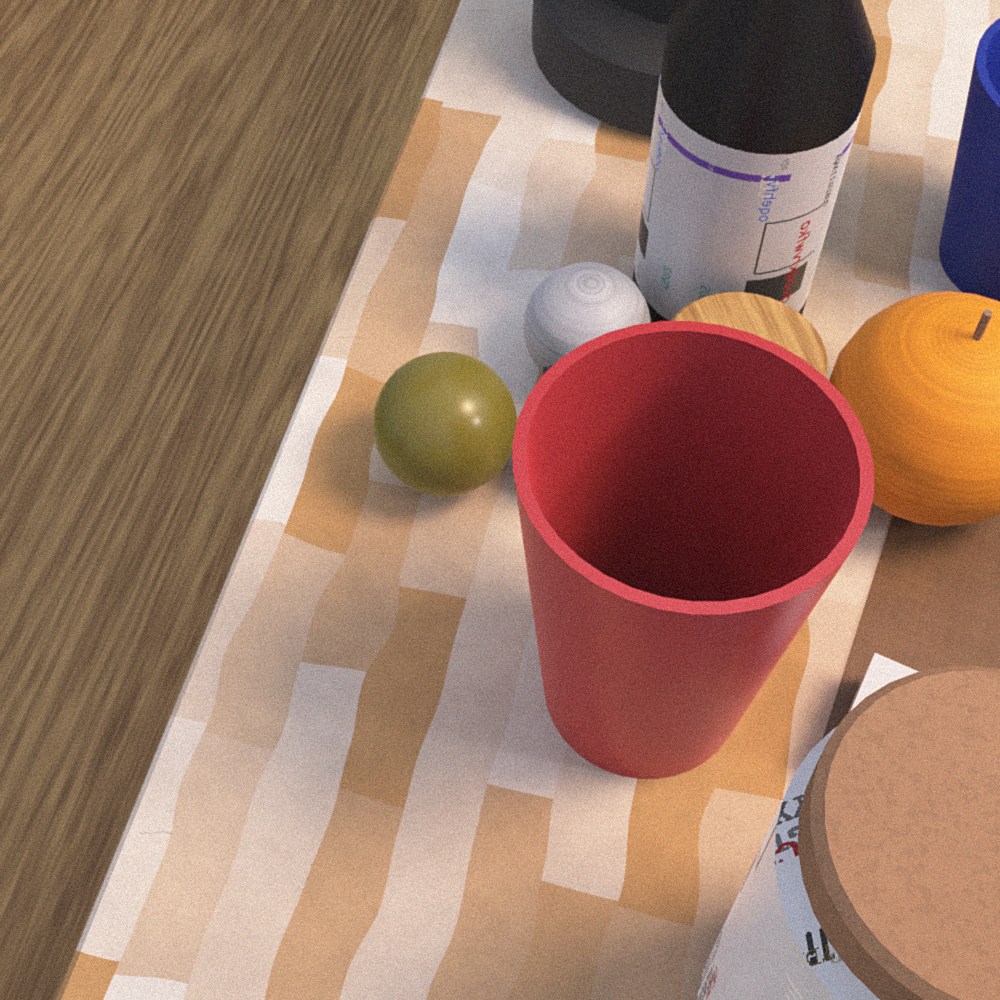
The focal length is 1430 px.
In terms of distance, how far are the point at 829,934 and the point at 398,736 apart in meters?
0.172

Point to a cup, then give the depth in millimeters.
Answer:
(681,515), 378 millimeters

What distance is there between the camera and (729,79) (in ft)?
1.237

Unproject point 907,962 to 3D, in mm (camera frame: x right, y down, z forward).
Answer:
(64, 73, 226)

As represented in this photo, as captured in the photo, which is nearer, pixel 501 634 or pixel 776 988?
pixel 776 988

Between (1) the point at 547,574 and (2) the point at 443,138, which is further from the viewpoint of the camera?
(2) the point at 443,138

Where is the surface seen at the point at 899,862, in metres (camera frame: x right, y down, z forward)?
(0.066, 0.059, 0.235)

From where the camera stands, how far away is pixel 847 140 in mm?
401

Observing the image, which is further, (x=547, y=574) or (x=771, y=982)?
(x=547, y=574)

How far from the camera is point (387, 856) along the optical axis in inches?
14.60

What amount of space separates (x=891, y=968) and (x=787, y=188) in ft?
0.783

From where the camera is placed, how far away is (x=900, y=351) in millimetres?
394

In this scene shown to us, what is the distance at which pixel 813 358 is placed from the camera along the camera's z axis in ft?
1.358

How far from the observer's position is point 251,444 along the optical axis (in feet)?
4.363

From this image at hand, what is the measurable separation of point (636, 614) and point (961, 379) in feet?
0.472

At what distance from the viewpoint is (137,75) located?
1617 millimetres

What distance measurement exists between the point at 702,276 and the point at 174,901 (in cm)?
23.3

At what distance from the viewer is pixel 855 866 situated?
0.234 m
